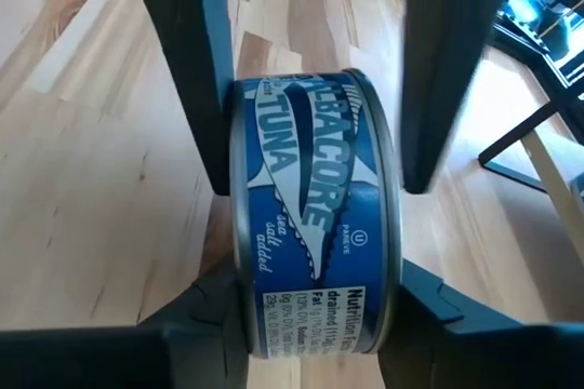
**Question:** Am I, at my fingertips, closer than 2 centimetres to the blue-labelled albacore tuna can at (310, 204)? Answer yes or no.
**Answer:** No

